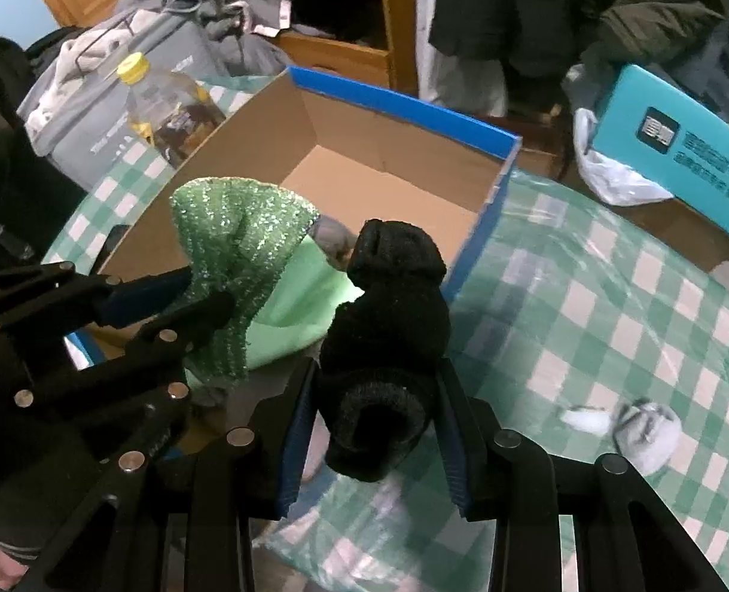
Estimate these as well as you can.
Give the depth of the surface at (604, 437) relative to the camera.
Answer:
That's 0.243m.
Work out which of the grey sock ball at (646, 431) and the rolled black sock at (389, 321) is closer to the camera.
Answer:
I'd say the rolled black sock.
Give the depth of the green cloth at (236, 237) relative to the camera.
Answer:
That's 0.160m.
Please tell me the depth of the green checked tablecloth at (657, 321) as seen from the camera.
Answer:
Looks like 0.263m.
